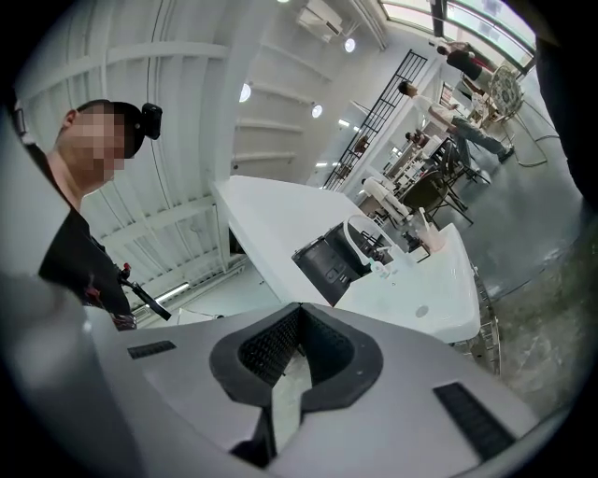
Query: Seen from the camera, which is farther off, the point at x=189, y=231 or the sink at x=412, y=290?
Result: The point at x=189, y=231
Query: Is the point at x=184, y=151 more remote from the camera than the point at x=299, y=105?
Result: No
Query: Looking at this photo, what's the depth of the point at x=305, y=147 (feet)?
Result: 18.3 ft
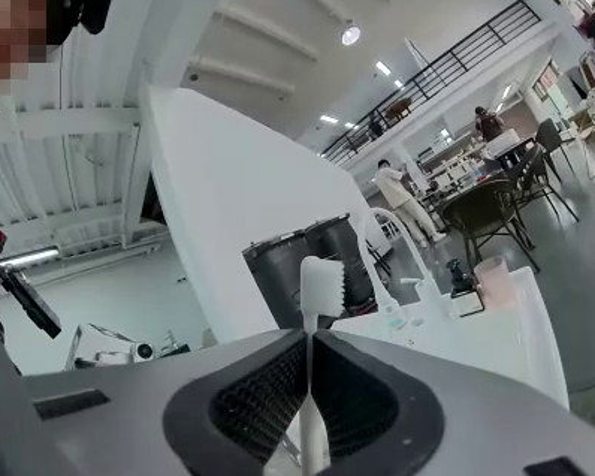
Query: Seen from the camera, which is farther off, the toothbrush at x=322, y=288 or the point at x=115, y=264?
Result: The point at x=115, y=264
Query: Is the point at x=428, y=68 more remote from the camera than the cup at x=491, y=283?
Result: Yes
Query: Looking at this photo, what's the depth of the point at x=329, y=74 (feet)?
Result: 15.9 ft
